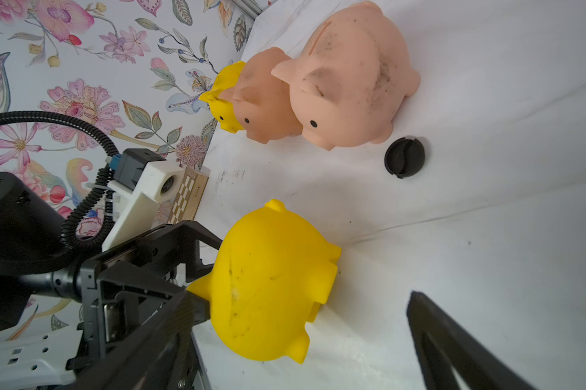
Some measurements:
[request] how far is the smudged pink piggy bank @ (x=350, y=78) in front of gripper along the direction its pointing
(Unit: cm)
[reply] 12.6 centimetres from the fingertips.
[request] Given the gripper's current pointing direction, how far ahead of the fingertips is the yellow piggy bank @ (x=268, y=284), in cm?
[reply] That'd be 4.5 centimetres.
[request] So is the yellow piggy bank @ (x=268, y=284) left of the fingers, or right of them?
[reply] The answer is left.
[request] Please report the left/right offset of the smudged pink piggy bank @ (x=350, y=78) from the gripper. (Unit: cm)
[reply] 3.8 centimetres to the right, approximately.
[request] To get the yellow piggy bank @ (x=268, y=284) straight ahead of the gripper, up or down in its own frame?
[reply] Move down.
